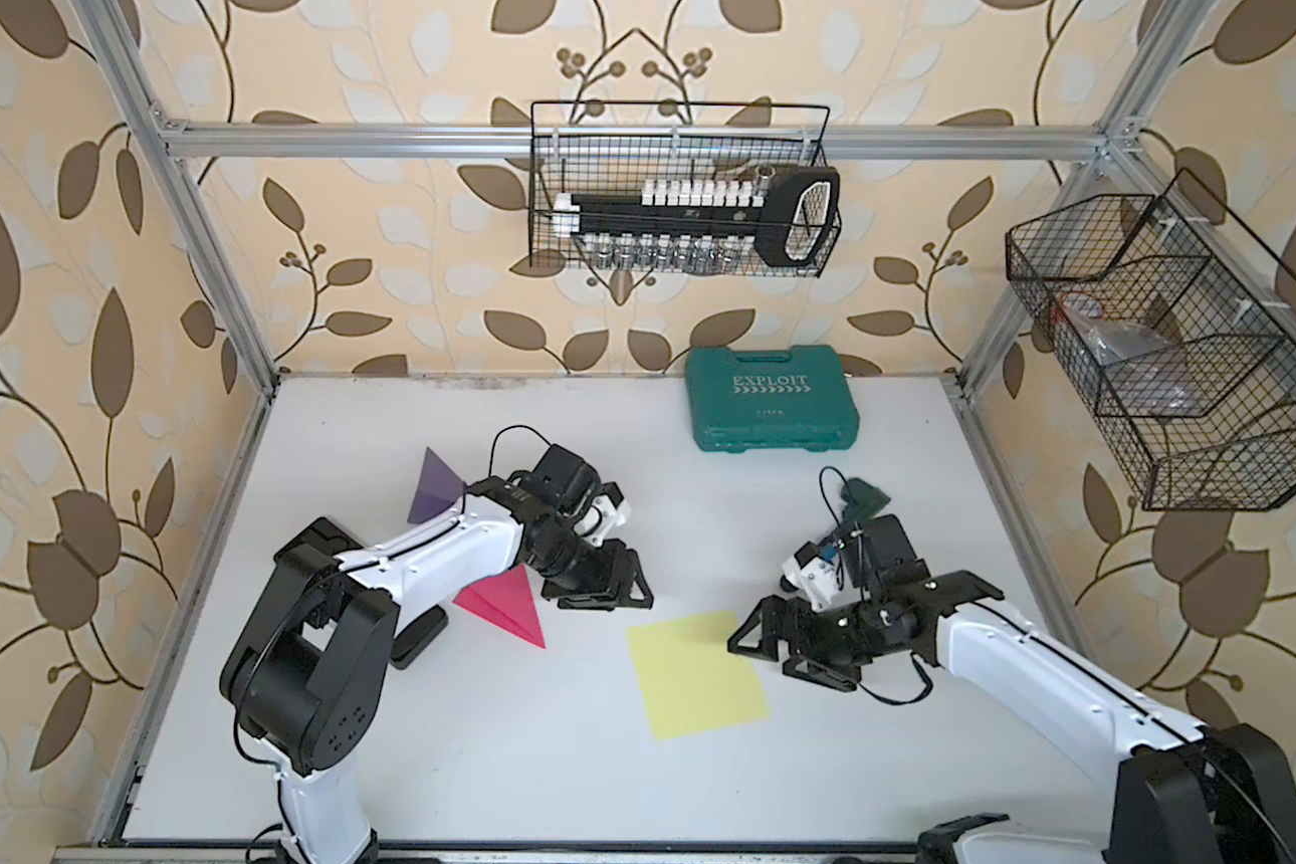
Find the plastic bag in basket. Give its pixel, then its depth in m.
(1140, 370), 0.711 m
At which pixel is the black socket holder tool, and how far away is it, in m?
(781, 216), 0.855 m
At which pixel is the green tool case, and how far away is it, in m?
(771, 396), 1.138 m
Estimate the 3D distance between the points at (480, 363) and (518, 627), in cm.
49.1
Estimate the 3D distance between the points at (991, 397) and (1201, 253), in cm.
48.1
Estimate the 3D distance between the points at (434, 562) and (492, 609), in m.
0.393
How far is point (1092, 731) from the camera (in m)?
0.472
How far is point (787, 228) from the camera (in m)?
0.872
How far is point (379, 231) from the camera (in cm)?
106.5
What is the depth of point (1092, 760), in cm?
47.7
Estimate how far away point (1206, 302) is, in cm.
76.4
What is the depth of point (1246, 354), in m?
0.717
